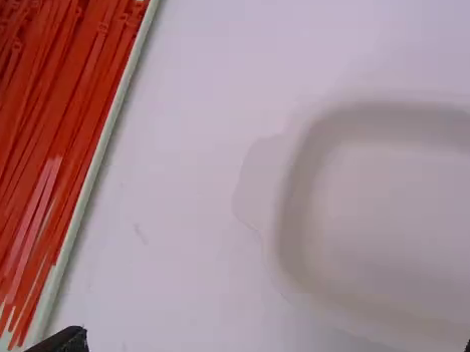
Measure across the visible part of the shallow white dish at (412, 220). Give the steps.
True size ≈ 14.6 cm
Edge pixels: (416, 102), (416, 351)
Size in pixels = 351 - 102 = 249 px
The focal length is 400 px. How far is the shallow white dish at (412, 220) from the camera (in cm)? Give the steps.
Depth = focal length × true size / size in pixels = 400 × 14.6 / 249 = 23.5 cm
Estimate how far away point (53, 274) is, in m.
0.292
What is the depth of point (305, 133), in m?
0.246
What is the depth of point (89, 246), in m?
0.300
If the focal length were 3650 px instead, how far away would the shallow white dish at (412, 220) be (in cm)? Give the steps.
Depth = focal length × true size / size in pixels = 3650 × 14.6 / 249 = 214.0 cm
